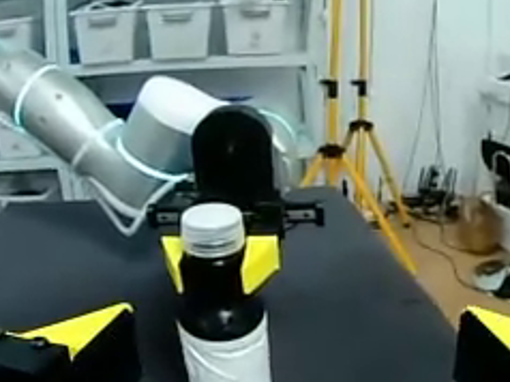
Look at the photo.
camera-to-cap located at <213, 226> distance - 268 millimeters
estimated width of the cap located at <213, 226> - 38 millimeters
